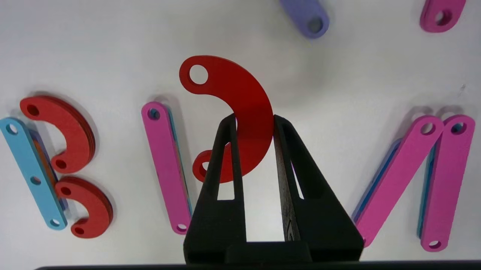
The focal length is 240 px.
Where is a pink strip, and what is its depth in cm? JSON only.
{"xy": [159, 130], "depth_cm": 18.6}
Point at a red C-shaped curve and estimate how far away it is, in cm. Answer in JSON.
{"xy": [74, 188], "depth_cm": 22.0}
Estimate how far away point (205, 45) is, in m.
0.168
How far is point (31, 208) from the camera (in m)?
0.246
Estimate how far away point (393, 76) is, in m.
0.165
